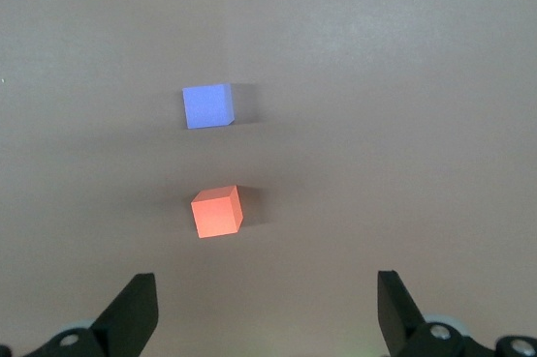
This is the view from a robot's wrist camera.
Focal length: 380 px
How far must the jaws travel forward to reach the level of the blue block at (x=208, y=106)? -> 38.6 centimeters
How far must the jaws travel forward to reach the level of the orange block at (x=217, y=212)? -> 40.5 centimeters
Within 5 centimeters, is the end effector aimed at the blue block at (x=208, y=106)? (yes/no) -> no
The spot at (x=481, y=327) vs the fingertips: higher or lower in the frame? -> lower
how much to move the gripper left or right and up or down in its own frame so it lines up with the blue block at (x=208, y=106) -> 10.5 centimeters left; 6.6 centimeters up
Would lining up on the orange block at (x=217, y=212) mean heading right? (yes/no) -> no
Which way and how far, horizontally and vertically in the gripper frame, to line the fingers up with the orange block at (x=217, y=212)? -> 10.0 centimeters left; 9.6 centimeters down
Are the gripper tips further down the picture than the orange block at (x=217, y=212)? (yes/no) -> yes
